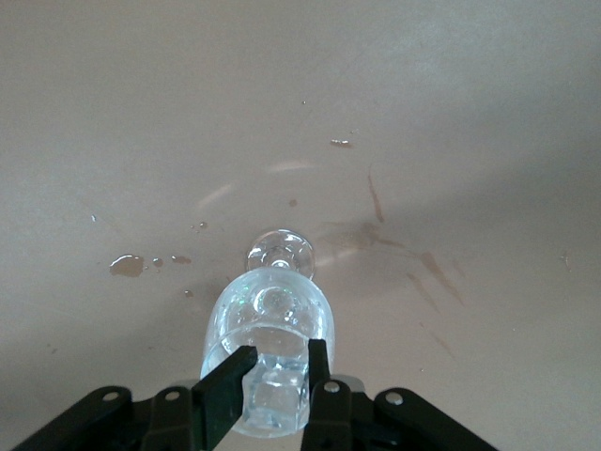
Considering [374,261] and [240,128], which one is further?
[374,261]

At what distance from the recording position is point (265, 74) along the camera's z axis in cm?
33.2

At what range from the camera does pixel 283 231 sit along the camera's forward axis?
0.361 m

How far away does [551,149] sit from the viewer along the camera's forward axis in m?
0.349

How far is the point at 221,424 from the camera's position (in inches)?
3.70

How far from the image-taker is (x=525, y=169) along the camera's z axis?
352 millimetres

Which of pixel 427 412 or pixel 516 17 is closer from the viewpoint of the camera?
pixel 427 412

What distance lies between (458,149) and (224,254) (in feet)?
0.820

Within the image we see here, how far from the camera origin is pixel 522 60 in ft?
1.091

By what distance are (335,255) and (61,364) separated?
0.317m

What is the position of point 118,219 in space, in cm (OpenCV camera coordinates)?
(-18.1, -0.8, 35.6)

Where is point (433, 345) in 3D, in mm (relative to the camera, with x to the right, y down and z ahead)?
(141, 127, 389)

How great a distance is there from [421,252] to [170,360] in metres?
0.288

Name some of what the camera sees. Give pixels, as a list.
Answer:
- glass [272,348]

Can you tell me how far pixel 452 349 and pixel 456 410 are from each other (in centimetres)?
7.7

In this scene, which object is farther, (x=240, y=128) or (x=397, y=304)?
(x=397, y=304)

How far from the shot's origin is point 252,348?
15.0 cm

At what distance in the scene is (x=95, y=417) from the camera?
0.325 ft
